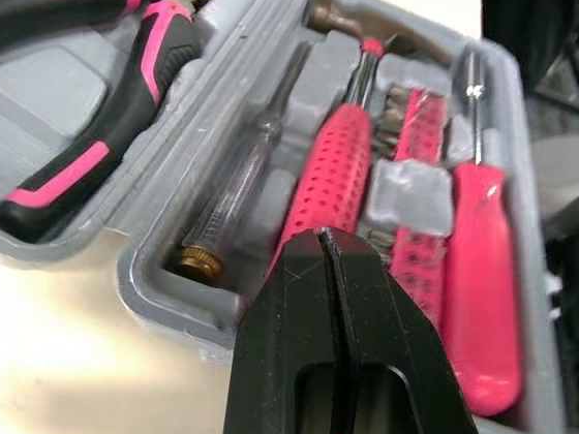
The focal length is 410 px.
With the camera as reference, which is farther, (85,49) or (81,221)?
(85,49)

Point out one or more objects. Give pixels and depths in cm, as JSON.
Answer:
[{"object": "hammer handle", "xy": [333, 186], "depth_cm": 13.5}]

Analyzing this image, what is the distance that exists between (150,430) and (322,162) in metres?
0.094

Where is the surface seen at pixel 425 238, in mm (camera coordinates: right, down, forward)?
(45, 7, 135)

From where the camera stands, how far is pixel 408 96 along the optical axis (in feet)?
0.594

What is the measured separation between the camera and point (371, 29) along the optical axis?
0.203 m

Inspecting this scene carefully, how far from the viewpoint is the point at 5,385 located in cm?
9.7

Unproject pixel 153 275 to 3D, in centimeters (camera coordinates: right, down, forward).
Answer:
(-3.5, 1.5, 10.5)

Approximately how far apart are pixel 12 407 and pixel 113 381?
2.2cm

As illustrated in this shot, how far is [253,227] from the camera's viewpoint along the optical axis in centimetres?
12.8

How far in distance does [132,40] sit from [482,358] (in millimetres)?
157

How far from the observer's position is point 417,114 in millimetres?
171

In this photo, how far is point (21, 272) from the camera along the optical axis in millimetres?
111

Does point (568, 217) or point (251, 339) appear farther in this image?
point (568, 217)

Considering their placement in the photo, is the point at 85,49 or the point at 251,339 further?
the point at 85,49

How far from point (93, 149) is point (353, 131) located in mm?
89

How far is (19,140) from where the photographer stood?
0.377ft

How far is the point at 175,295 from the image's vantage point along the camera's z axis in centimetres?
10.4
